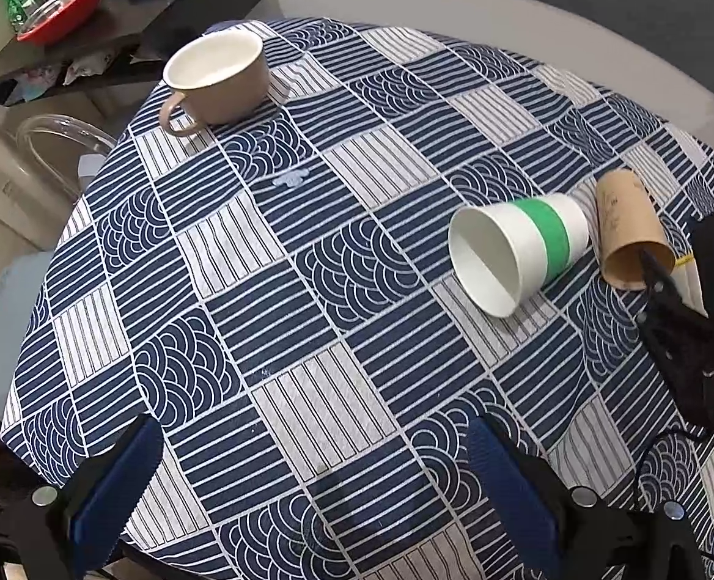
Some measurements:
Given pixel x=51, y=222 and pixel x=603, y=491, return the one closer to the camera. Reply in plain English. Pretty sure it's pixel x=603, y=491.
What's the camera depth reading for pixel x=170, y=24 in meters? Reply in plain English. The camera is 0.380 metres from pixel x=170, y=24.
Between pixel x=282, y=543 and pixel x=140, y=307, which is further from where the shot was taken? Reply in plain English. Pixel x=140, y=307 is more distant.
How much distance lies between pixel x=72, y=378 and pixel x=51, y=222, point to point in meters? Reply in plain English. I get 0.852 metres.
How far off is pixel x=170, y=24 from pixel x=140, y=307 in meters? Reply in plain English. Best guess: 0.415 metres.
Which is the more faraway one, pixel x=72, y=378 or pixel x=211, y=17? Reply in plain English. That would be pixel x=211, y=17.
